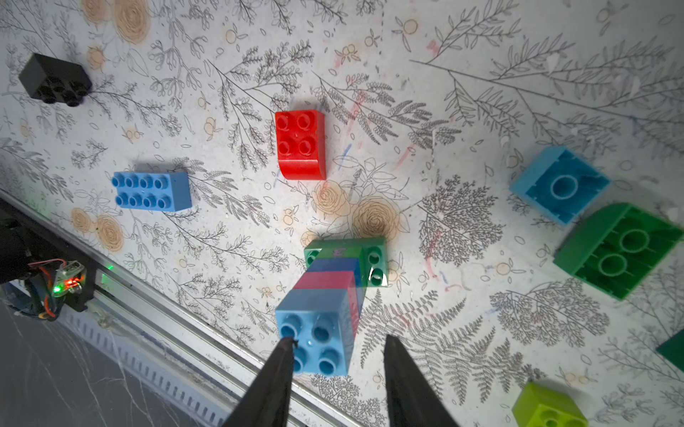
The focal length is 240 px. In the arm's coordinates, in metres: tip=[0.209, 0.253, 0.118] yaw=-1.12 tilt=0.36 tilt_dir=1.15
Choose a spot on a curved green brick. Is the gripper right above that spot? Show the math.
Curved green brick: at (369, 249)
Where the gripper would land: (348, 323)
Error right in the picture: about 0.001 m
Error up in the picture: about 0.009 m
Picture right, in the arm's axes = (cos(yaw), sin(yaw)) = (cos(-1.12), sin(-1.12)) = (0.436, -0.900)
Picture up, in the arm's axes = (-sin(yaw), cos(yaw)) = (0.900, 0.436)
Move = error right * picture right + error up * picture up = 0.001 * (0.436, -0.900) + 0.009 * (0.900, 0.436) = (0.009, 0.003) m
New position = tip + move = (0.209, 0.253) + (0.009, 0.003) = (0.218, 0.256) m
Length of the move = sqrt(0.009^2 + 0.003^2) = 0.009 m
Lined up (within 0.02 m)? 0.009 < 0.02, so yes
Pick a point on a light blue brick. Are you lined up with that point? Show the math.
Light blue brick: at (148, 191)
Where the gripper would land: (348, 323)
Error right in the picture: about -0.199 m
Error up in the picture: about 0.043 m
Picture right, in the arm's axes = (cos(yaw), sin(yaw)) = (cos(-1.12), sin(-1.12)) = (0.436, -0.900)
Picture up, in the arm's axes = (-sin(yaw), cos(yaw)) = (0.900, 0.436)
Move = error right * picture right + error up * picture up = -0.199 * (0.436, -0.900) + 0.043 * (0.900, 0.436) = (-0.048, 0.198) m
New position = tip + move = (0.209, 0.253) + (-0.048, 0.198) = (0.161, 0.451) m
Length of the move = sqrt((-0.048)^2 + 0.198^2) = 0.204 m
Lined up (within 0.02 m)? 0.204 >= 0.02, so no
